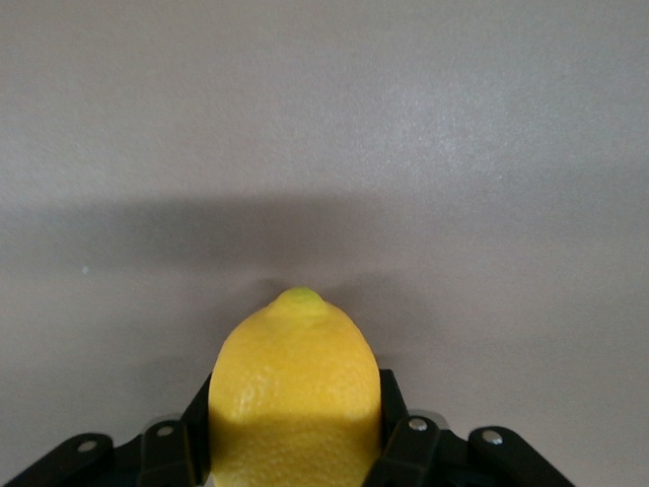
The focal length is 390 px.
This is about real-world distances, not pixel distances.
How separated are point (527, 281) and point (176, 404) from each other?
0.160m

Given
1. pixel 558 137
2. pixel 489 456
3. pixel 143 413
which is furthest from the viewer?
pixel 143 413

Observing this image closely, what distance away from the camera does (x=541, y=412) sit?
0.171m

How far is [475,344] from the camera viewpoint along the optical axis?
16.6cm

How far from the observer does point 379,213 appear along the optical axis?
158mm

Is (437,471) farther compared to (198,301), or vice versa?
(198,301)

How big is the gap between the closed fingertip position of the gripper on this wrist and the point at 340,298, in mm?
41

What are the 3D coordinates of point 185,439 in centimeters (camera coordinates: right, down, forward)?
(-3.9, 5.4, 10.7)

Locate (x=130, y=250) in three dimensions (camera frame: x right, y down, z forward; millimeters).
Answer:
(-82, 2, 162)

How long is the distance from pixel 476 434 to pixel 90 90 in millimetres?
180

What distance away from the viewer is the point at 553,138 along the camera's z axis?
0.498 ft

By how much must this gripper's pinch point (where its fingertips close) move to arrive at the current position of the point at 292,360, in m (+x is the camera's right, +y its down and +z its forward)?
(0.001, -0.026, -0.048)

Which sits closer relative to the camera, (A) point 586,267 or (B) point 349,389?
(B) point 349,389

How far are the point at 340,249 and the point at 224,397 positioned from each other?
72mm

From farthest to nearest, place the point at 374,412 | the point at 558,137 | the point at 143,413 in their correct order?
the point at 143,413 → the point at 558,137 → the point at 374,412

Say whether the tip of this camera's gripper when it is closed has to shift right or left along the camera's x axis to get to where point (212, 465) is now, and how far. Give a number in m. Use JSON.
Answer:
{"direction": "left", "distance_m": 0.024}

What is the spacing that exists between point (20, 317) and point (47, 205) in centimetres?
5.1

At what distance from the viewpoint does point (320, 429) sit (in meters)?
0.109

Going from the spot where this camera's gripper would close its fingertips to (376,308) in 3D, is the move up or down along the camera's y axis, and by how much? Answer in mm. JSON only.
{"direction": "up", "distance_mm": 33}

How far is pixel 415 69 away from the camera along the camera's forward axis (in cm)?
14.8

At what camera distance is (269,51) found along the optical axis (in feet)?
0.486

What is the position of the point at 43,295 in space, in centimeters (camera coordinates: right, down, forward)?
(-12.1, 2.2, 16.6)

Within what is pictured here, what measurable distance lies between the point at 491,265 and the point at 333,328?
0.075 m

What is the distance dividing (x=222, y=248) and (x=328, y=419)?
8.2 centimetres

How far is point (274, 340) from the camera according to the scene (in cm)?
12.2

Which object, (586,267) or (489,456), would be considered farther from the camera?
(586,267)

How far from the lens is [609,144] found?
0.498 ft
